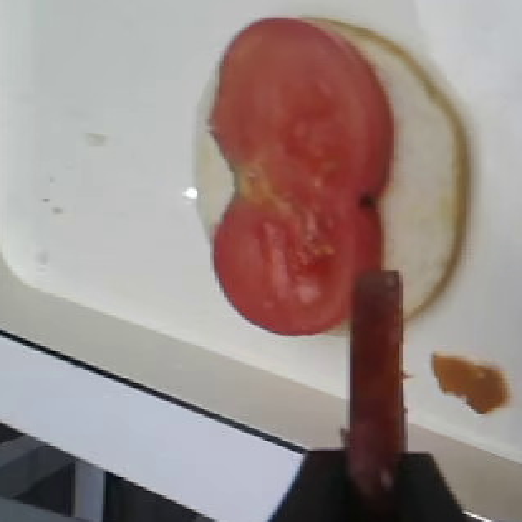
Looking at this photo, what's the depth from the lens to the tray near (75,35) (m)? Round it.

0.28 meters

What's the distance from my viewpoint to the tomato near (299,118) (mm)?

226 millimeters

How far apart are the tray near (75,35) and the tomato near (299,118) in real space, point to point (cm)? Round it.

10 centimeters

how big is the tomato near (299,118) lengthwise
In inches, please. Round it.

3 inches

